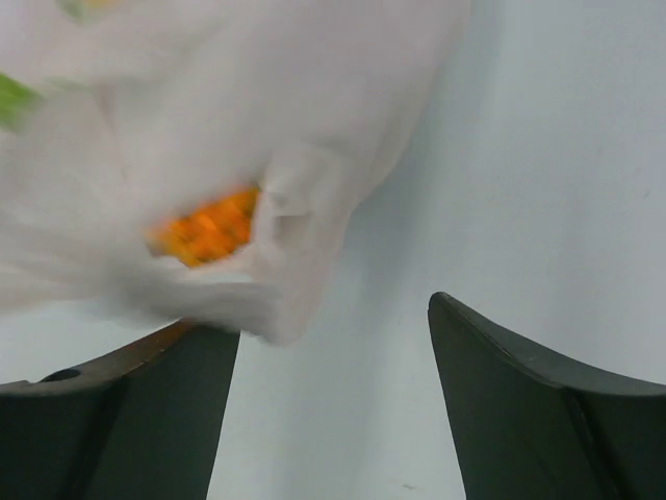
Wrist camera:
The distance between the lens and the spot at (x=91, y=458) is 6.2 centimetres.
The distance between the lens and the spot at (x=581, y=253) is 27.3 centimetres.
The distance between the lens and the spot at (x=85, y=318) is 35.2 centimetres.
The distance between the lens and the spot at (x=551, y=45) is 27.7 centimetres.
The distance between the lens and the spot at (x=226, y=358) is 13.0 centimetres.
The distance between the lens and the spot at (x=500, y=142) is 28.3 centimetres.
